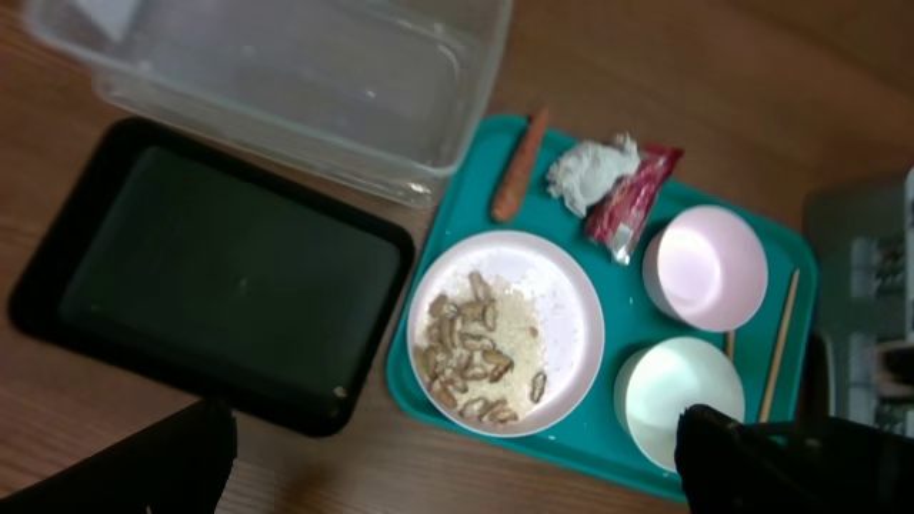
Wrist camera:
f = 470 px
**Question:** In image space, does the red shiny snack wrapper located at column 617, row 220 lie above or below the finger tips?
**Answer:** above

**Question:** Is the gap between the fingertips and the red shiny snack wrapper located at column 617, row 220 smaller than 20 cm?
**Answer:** no

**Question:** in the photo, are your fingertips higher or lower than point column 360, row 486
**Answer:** higher

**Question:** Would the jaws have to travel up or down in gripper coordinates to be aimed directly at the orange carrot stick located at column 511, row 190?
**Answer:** down

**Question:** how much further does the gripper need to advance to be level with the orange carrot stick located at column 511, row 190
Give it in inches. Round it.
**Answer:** 14 in

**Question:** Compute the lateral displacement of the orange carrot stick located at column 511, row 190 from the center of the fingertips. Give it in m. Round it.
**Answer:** right by 0.05 m

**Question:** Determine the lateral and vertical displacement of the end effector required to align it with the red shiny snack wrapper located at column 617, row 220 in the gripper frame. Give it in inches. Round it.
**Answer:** right by 6 in, then down by 4 in

